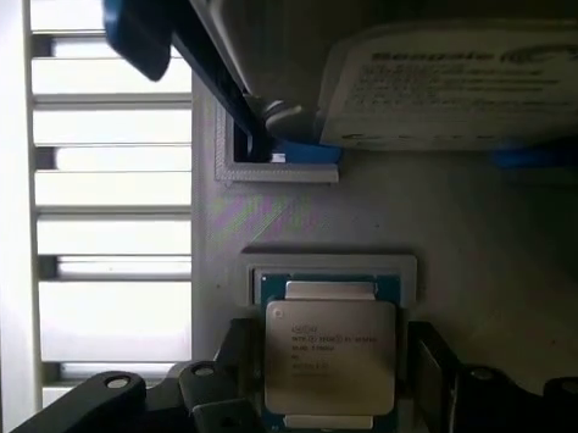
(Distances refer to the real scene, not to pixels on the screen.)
Measured point to point, point [568, 220] and point [155, 145] are 0.15 metres apart.
In the depth comparison of point [265, 139] and point [118, 234], the closer one is point [265, 139].
Measured point to point, point [282, 299] and point [118, 234] are 0.07 metres apart.
As the crow flies, point [87, 66] to point [265, 139] is 0.08 metres.
The camera is separated from point [155, 145] by 0.17 metres.
The depth of point [37, 155] is 0.17 metres.
The camera is separated from point [282, 299] by 0.16 metres.
